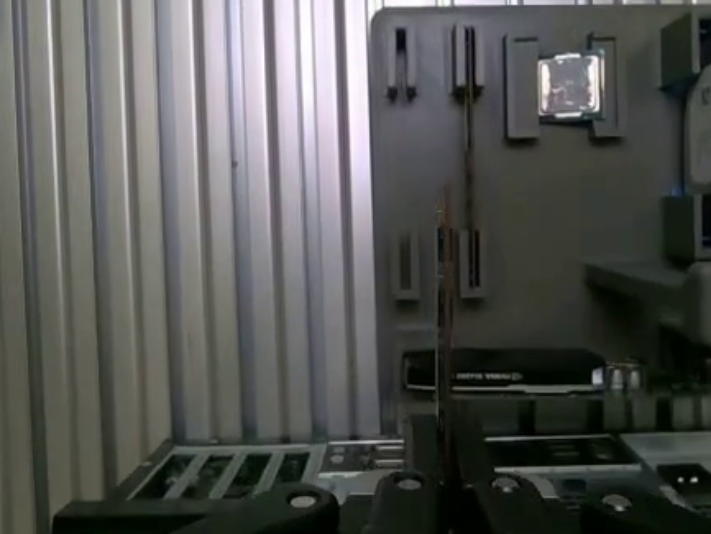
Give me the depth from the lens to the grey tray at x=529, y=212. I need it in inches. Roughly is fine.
about 14 inches
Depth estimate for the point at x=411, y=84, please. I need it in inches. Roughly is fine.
about 13 inches
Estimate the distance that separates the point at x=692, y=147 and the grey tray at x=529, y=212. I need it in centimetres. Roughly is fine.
about 9 centimetres
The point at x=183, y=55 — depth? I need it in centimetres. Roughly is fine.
about 36 centimetres
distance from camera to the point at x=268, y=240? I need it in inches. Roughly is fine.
about 14 inches
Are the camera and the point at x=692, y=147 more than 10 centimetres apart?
yes
